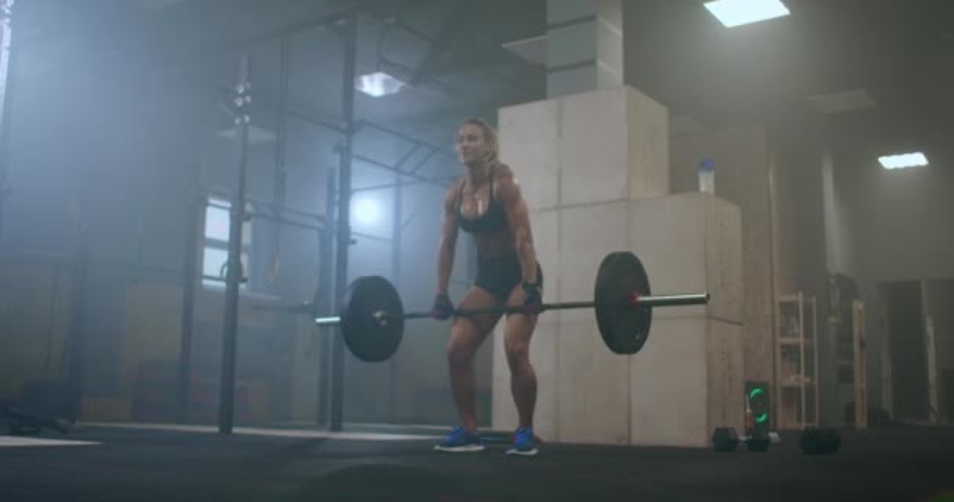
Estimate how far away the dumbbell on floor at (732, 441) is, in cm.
440.6
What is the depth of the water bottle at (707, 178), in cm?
582.0
